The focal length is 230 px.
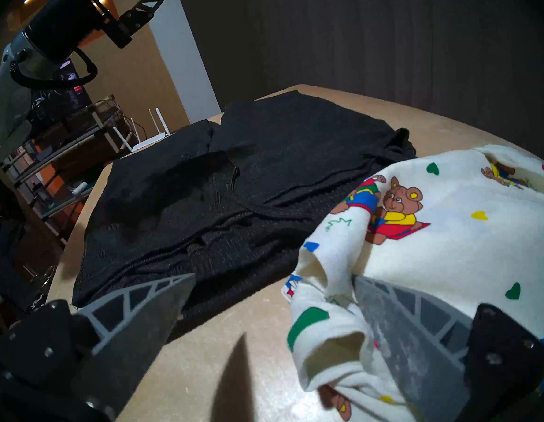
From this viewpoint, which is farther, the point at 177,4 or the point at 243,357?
the point at 177,4

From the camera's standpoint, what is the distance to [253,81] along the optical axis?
6.847 ft

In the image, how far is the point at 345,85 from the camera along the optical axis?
115.9cm

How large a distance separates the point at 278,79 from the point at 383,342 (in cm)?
203.6

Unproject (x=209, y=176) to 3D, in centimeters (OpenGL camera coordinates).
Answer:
(-8.0, 4.4, -29.1)

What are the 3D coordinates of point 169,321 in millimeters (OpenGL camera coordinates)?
(-41, -44, -86)

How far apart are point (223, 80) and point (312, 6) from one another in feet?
3.872

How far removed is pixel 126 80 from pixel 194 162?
6.370ft

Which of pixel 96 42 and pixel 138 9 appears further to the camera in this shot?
pixel 96 42

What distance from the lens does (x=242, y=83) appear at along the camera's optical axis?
207.2cm

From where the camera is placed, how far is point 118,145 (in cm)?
131.7

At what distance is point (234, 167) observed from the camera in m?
0.295

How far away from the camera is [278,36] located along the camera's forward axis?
58.35 inches

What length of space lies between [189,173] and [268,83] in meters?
2.002

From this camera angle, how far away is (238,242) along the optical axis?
18.9cm

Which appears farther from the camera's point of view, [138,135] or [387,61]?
[138,135]

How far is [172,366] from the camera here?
0.143 metres

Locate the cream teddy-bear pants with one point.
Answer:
(461,242)

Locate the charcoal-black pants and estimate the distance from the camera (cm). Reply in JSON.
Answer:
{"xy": [234, 183], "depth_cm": 27.5}
